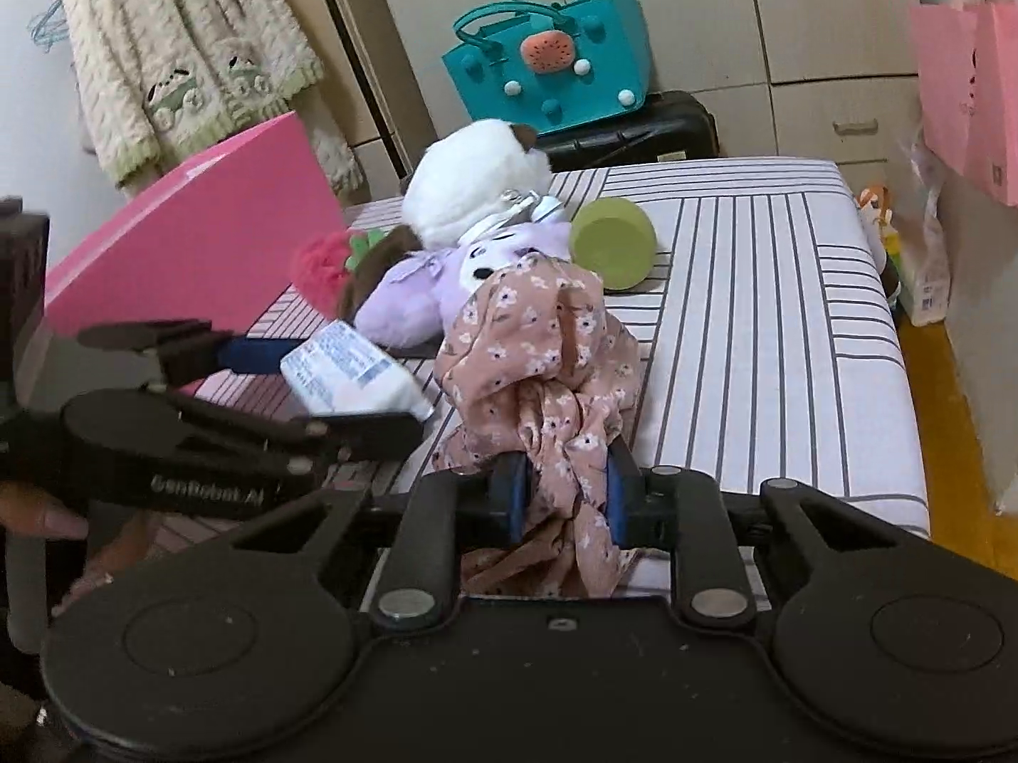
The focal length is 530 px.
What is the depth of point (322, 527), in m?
0.073
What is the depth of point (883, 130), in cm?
88.7
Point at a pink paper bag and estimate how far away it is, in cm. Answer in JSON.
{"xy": [987, 101], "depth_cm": 47.0}
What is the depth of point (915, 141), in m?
0.820
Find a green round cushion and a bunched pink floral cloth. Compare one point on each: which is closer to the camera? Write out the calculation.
Green round cushion: pixel (614, 240), depth ≈ 22.1 cm
Bunched pink floral cloth: pixel (545, 336), depth ≈ 13.3 cm
Compare the depths: 13.3 < 22.1
Answer: bunched pink floral cloth
